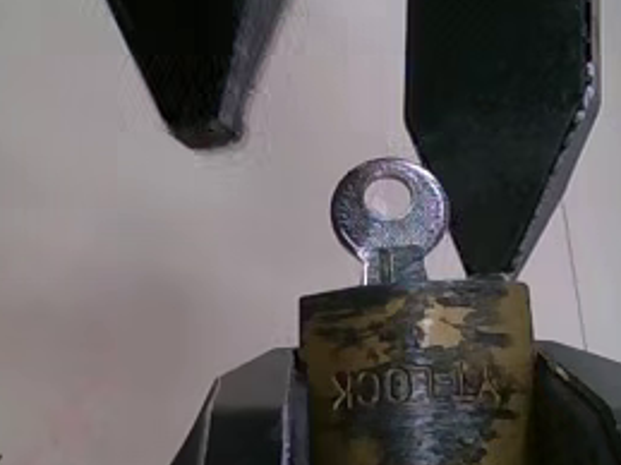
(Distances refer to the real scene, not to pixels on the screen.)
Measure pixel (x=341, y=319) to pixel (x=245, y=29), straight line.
My estimate is 31 mm.
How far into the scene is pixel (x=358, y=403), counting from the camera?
Approximately 90 mm.
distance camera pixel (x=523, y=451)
Roughly 89 mm.
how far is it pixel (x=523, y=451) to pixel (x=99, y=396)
Close to 105 mm.
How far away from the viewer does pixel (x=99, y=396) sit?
Around 175 mm.
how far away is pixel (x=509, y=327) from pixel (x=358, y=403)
It's about 17 mm.
